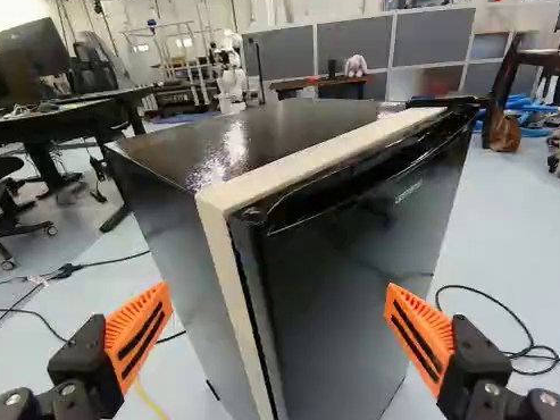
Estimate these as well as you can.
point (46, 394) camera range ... 10 cm
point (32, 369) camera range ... 94 cm
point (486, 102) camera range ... 255 cm
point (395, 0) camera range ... 306 cm
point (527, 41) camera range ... 310 cm
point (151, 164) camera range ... 34 cm
